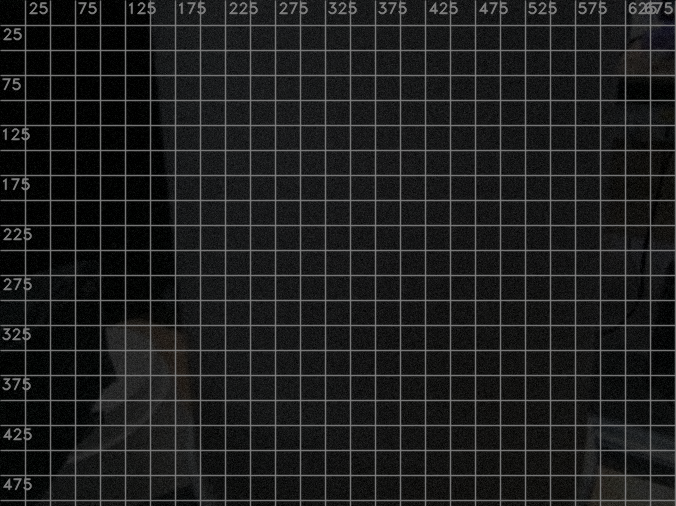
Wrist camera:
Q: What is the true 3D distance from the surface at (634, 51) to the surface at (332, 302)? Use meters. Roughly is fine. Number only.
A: 1.74
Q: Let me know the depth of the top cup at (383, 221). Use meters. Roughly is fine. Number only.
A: 0.07
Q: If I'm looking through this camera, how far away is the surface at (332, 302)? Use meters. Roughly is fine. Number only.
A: 0.07
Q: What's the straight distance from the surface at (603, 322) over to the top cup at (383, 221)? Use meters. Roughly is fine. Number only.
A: 1.81
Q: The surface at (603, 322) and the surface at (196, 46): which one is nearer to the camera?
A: surface at (196, 46)
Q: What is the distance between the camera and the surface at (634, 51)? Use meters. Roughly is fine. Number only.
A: 1.50
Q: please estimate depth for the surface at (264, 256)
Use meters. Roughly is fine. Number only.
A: 0.07
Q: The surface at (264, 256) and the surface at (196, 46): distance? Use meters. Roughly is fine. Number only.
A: 0.03
